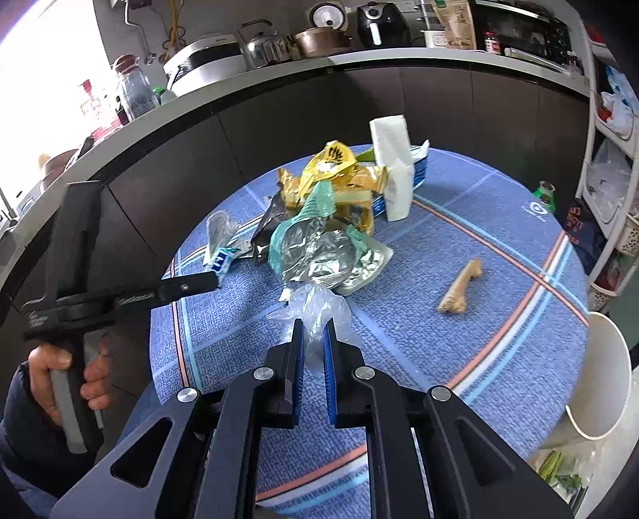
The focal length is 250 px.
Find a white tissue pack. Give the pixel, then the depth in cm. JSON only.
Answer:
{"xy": [394, 175], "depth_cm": 24.8}

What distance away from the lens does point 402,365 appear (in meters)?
0.165

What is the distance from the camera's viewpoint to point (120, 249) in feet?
1.385

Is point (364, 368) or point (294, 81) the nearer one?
point (364, 368)

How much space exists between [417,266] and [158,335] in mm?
301

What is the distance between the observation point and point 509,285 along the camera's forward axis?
0.176 meters

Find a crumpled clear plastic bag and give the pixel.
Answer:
[316,308]

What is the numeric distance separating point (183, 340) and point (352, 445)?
0.197 meters

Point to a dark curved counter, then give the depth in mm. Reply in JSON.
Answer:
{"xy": [280, 112], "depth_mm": 722}

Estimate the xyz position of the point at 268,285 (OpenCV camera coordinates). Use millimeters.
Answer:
(-47, 18, 258)

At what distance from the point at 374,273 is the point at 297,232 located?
0.082 meters

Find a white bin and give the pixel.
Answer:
[599, 375]

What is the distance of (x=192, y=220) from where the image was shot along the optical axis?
57.6 cm

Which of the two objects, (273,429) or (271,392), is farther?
(273,429)

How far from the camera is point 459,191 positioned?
28.8 cm

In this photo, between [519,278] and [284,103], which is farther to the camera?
[284,103]

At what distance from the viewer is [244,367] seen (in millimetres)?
195

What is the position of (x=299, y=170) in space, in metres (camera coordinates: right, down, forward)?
(-0.026, -0.188, 0.446)

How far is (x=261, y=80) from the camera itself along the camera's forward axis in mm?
603

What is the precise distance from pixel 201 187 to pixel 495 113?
112.9 centimetres

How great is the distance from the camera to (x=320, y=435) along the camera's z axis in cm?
14.2

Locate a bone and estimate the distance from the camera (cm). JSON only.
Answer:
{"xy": [459, 289], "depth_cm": 17.6}
